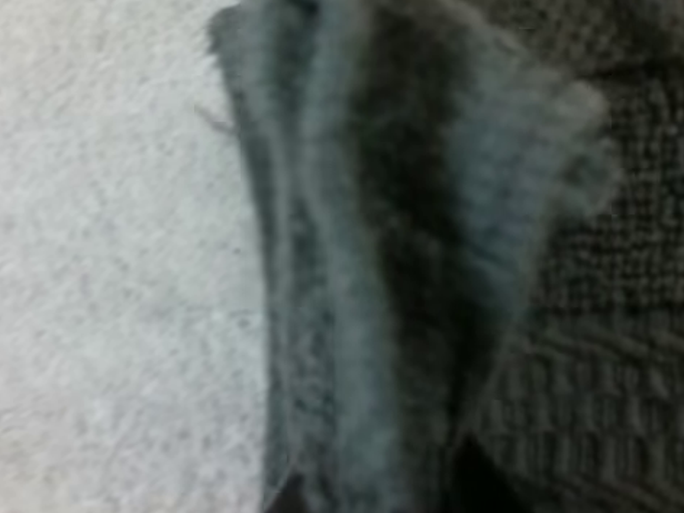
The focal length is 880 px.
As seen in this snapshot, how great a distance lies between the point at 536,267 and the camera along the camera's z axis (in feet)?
0.426

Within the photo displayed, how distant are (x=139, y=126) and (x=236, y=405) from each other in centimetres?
6.7

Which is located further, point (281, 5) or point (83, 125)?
point (83, 125)

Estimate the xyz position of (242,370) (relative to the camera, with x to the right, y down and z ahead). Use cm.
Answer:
(-2.2, 2.6, 19.7)

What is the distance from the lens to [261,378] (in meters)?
0.195

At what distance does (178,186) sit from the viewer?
0.652 feet

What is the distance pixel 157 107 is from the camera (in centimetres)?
19.8

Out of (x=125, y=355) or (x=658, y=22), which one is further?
(x=125, y=355)

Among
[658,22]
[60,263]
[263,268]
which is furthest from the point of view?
[60,263]

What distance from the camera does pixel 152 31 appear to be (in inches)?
7.72

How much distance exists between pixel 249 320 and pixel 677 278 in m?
0.096

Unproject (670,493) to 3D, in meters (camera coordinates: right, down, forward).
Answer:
(0.048, 0.035, 0.129)

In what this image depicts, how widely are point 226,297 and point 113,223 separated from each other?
3.7 centimetres

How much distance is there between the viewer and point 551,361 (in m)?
0.133

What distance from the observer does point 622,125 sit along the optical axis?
126 mm

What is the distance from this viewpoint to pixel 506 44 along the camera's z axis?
127 millimetres

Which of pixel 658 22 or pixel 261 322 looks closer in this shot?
pixel 658 22

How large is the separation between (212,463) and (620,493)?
10.6cm

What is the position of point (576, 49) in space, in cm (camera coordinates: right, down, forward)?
(3.3, -2.9, 12.8)

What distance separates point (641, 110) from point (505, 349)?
0.039 meters

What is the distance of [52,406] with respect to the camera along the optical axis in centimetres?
23.6

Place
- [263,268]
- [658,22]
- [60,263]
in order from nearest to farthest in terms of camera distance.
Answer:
1. [658,22]
2. [263,268]
3. [60,263]

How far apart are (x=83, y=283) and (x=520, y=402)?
12.7cm
